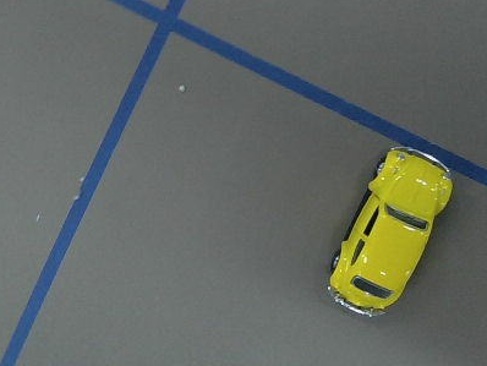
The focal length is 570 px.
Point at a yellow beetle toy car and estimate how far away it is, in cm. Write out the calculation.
Pixel: (409, 191)
Opposite edges: (352, 310), (426, 154)
Size in the image = √((426 - 352)² + (310 - 154)²) = 173 px
Physical size ≈ 11.3 cm
Distance from the camera = focal length × physical size / size in the image = 570 × 11.3 / 173 = 37.2 cm
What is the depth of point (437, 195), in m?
0.355
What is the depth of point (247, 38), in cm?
37.7
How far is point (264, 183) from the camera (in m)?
0.383
